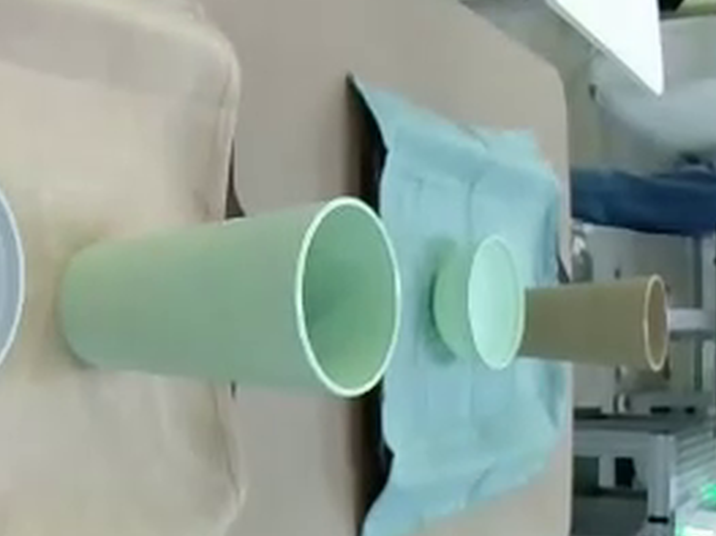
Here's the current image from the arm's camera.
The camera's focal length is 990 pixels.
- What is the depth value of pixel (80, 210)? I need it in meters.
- 0.541 m
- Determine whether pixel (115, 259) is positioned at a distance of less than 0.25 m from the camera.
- No
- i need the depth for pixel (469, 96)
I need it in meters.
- 1.126 m
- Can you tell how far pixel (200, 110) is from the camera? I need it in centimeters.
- 64.4 cm
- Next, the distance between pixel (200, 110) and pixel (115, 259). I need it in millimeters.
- 181 mm
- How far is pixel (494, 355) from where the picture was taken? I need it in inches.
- 34.8 in
